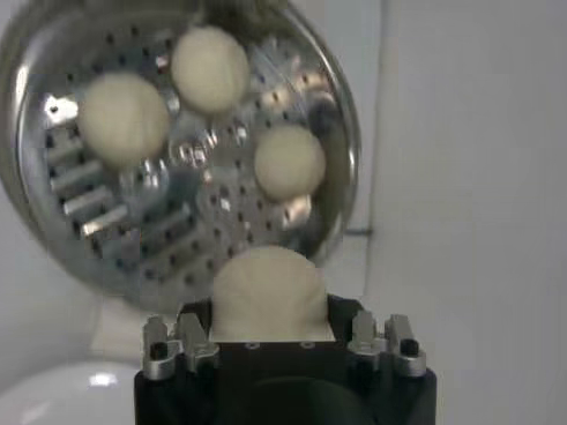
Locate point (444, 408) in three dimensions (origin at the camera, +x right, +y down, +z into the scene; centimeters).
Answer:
(18.9, 23.1, 45.9)

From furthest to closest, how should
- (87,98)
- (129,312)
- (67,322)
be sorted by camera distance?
(67,322) > (87,98) > (129,312)

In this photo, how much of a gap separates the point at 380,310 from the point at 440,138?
26.2cm

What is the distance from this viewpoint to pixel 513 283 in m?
0.424

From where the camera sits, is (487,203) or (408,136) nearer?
(487,203)

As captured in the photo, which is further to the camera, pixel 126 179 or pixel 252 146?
pixel 252 146

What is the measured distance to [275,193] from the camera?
14.97 inches

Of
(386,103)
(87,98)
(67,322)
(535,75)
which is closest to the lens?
(87,98)

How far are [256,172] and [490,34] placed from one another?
1.251 feet

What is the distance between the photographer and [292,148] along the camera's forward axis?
0.372 metres

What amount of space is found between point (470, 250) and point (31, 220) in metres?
0.461

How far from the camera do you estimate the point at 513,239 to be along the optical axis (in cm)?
43.5

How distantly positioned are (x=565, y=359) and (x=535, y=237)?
12.0 cm

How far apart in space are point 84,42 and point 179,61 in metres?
0.085

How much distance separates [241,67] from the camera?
0.352 meters

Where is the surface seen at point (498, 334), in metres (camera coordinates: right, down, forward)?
(0.231, 0.132, 0.425)

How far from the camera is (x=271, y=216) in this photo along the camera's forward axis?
0.389m

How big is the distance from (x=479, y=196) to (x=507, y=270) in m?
0.097

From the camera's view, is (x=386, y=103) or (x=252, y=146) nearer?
(x=252, y=146)

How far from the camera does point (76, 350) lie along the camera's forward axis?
415 millimetres

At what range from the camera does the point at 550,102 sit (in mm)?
435

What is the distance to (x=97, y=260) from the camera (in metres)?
0.307

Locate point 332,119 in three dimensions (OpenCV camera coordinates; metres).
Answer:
(0.046, -0.090, 0.377)
